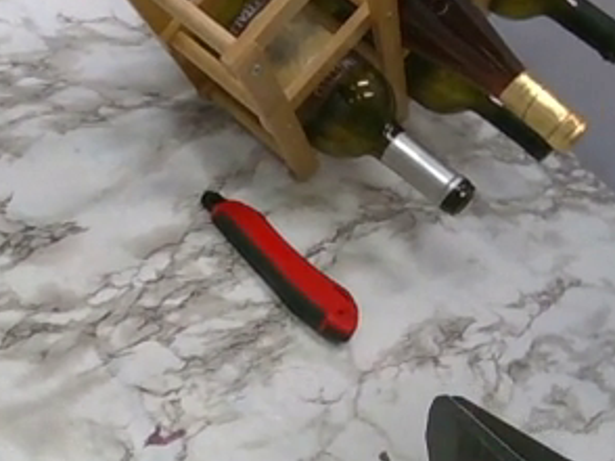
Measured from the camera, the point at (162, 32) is 61.1 cm away.
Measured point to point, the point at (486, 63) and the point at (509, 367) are 22.7 cm apart.
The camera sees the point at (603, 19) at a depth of 74.0 cm.
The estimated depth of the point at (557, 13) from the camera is 75.6 cm.
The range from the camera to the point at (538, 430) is 59.9 cm.
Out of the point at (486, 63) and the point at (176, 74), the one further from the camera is the point at (176, 74).
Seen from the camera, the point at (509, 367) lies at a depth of 63.4 cm.
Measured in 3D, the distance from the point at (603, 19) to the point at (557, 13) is 3.9 cm.
